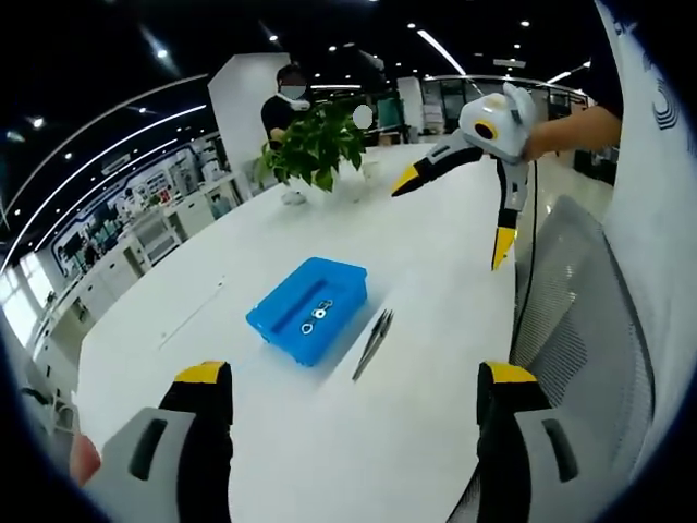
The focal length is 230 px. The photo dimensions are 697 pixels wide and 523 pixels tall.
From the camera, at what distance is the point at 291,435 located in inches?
8.16

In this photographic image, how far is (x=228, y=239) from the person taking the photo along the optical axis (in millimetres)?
728

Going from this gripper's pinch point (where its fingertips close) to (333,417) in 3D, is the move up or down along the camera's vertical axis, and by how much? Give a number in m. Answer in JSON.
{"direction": "down", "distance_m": 0.122}

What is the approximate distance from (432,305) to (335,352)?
160 millimetres

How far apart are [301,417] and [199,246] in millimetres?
782

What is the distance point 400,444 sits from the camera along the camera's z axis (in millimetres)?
183

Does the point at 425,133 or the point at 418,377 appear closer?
the point at 418,377

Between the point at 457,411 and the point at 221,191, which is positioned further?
the point at 221,191

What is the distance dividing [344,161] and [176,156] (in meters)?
4.07

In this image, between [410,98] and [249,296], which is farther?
[410,98]

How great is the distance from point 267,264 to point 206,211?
8.013 ft

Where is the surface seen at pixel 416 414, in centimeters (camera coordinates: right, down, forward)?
(7.0, 16.9, 20.8)

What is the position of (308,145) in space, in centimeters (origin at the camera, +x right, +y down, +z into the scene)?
(-12.6, -33.3, 58.8)

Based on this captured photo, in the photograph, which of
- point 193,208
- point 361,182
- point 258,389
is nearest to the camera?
point 258,389

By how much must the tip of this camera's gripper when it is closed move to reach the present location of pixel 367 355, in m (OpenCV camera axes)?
(0.016, 0.065, 0.172)

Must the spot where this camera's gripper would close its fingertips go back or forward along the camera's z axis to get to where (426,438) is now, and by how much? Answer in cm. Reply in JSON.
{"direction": "forward", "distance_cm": 6.6}

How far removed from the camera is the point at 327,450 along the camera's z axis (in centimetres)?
18.9

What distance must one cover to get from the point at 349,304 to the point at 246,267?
0.34 m

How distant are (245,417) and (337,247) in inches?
15.55

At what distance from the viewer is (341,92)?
4675mm

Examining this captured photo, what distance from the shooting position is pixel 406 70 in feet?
15.38

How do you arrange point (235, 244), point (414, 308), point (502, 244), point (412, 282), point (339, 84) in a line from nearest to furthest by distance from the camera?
1. point (502, 244)
2. point (414, 308)
3. point (412, 282)
4. point (235, 244)
5. point (339, 84)

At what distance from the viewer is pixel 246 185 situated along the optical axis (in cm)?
337.1

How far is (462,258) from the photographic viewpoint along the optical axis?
1.329 ft

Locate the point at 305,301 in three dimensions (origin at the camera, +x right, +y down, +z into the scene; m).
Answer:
(-0.084, 0.068, 0.395)

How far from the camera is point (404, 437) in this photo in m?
0.19

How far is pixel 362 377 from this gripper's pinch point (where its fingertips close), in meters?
0.17
